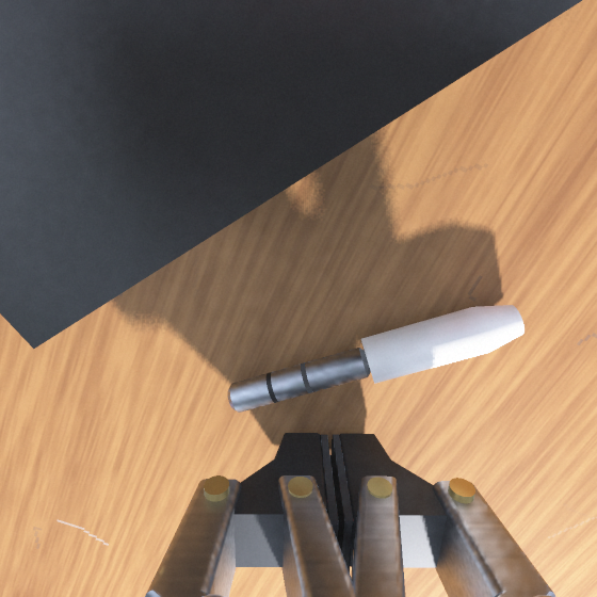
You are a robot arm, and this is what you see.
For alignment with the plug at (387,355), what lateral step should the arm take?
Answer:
Right 1.0 centimetres
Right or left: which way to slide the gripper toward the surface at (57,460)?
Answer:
Left
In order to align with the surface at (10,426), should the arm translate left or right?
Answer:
Left
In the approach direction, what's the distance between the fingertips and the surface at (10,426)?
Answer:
0.5 centimetres
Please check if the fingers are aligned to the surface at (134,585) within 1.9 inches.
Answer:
No
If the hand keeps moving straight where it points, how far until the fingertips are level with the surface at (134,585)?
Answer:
0.6 centimetres
